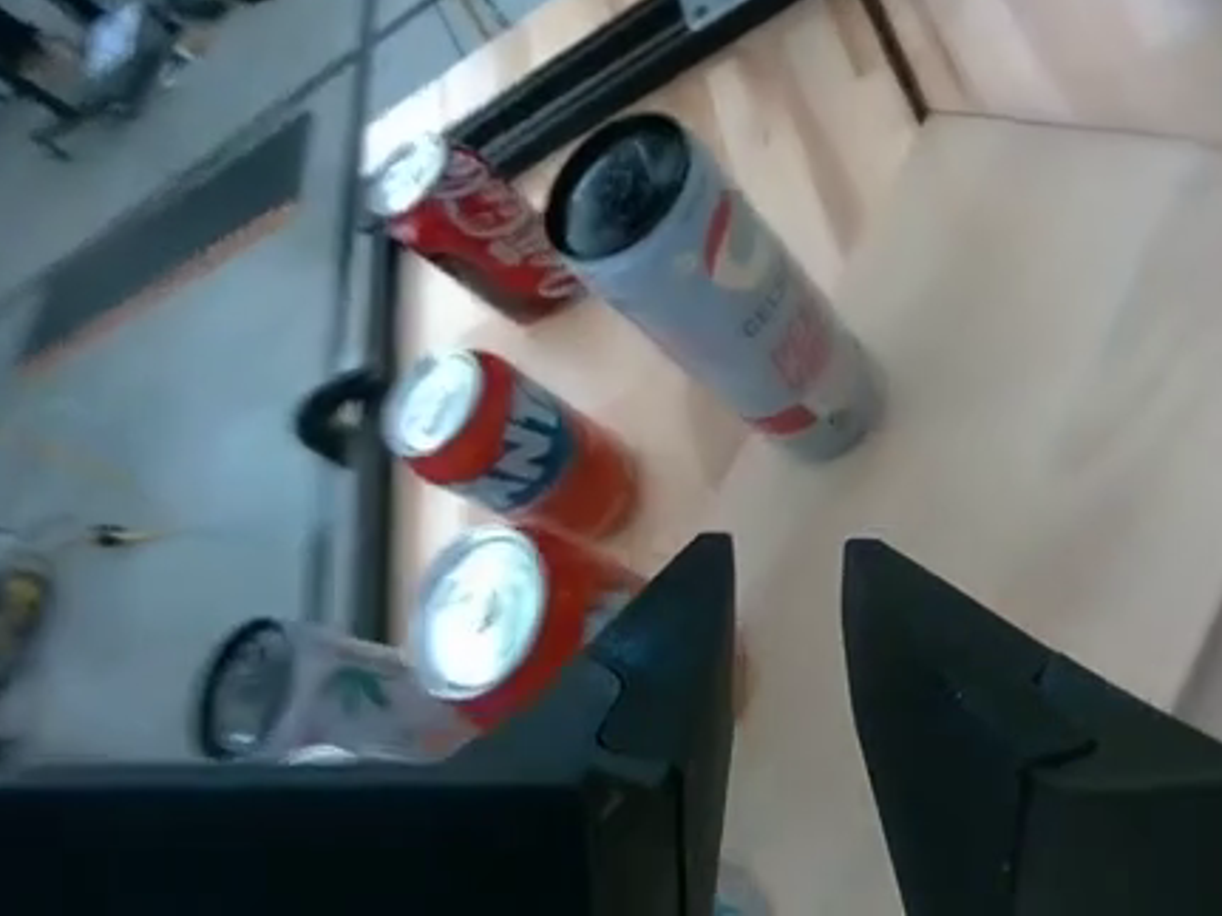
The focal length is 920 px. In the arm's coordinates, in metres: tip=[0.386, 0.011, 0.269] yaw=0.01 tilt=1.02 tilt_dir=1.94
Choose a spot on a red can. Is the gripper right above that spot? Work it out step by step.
Red can: pixel (455, 211)
Spot straight below the gripper: (1141, 849)
Offset right in the picture ~ -0.254 m
Offset up in the picture ~ 0.318 m
Picture right, in the arm's axes = (cos(yaw), sin(yaw)) = (cos(0.01), sin(0.01)) = (1.000, 0.010)
Picture up, in the arm's axes = (-sin(yaw), cos(yaw)) = (-0.010, 1.000)
Move = offset right * picture right + offset up * picture up = -0.254 * (1.000, 0.010) + 0.318 * (-0.010, 1.000) = (-0.257, 0.315) m
Goal = tip + move = (0.386, 0.011) + (-0.257, 0.315) = (0.129, 0.326) m
Distance to move = sqrt((-0.257)**2 + 0.315**2) = 0.407 m
Lined up (within 0.02 m)? 0.407 >= 0.02, so no
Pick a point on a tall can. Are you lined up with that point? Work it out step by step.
Tall can: pixel (662, 236)
Spot straight below the gripper: (1141, 849)
Offset right in the picture ~ -0.067 m
Offset up in the picture ~ 0.145 m
Picture right, in the arm's axes = (cos(yaw), sin(yaw)) = (cos(0.01), sin(0.01)) = (1.000, 0.010)
Picture up, in the arm's axes = (-sin(yaw), cos(yaw)) = (-0.010, 1.000)
Move = offset right * picture right + offset up * picture up = -0.067 * (1.000, 0.010) + 0.145 * (-0.010, 1.000) = (-0.068, 0.144) m
Goal = tip + move = (0.386, 0.011) + (-0.068, 0.144) = (0.318, 0.155) m
Distance to move = sqrt((-0.068)**2 + 0.144**2) = 0.159 m
Lined up (within 0.02 m)? 0.159 >= 0.02, so no
